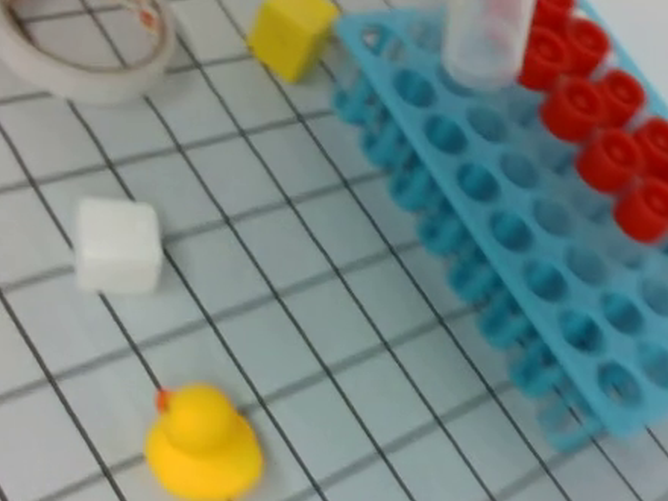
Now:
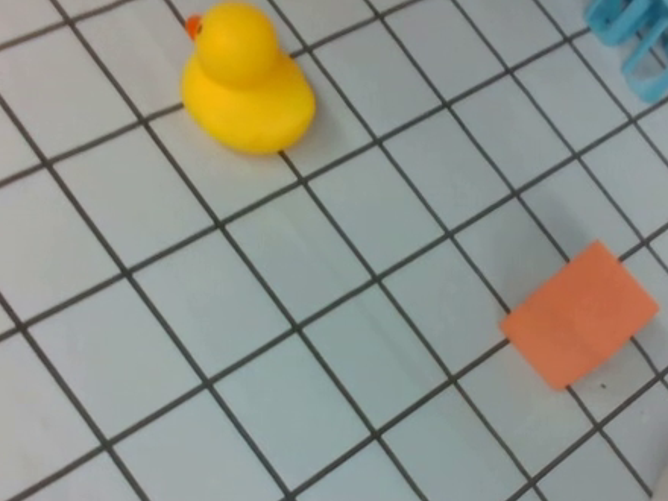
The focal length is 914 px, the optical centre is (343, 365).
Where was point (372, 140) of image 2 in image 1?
[311, 485]
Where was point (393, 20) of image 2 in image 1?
[342, 377]
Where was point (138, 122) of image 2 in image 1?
[103, 474]
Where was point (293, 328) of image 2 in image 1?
out of view
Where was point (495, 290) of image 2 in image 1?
out of view
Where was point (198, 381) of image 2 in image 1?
out of view
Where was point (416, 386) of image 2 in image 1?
out of view
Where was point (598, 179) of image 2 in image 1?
out of view
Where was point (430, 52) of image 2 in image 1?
[369, 403]
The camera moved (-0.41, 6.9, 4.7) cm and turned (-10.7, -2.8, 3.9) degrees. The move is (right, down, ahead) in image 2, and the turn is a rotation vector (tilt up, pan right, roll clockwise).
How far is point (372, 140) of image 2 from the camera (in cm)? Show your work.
In image 1: (311, 485)
Lens distortion: small
Corrected for the turn = (311, 485) rotated by (10.7, 2.8, -3.9) degrees = (358, 314)
Shift in y = 314 - 140 = 174 px
Pixels from centre = 314 - 365 = -51 px
Depth = (focal length · move down - pixels from centre · move ahead) / shift = (914 · 6.9 - (-51) · 4.7) / 174 = (6306.6 - (-239.7)) / 174 = 6546.3 / 174 = 37.6 cm
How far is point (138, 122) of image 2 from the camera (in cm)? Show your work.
In image 1: (103, 474)
Lens distortion: small
Corrected for the turn = (103, 474) rotated by (10.7, 2.8, -3.9) degrees = (154, 317)
Shift in y = 317 - 122 = 195 px
Pixels from centre = 317 - 365 = -48 px
Depth = (focal length · move down - pixels from centre · move ahead) / shift = (914 · 6.9 - (-48) · 4.7) / 195 = (6306.6 - (-225.6)) / 195 = 6532.2 / 195 = 33.5 cm
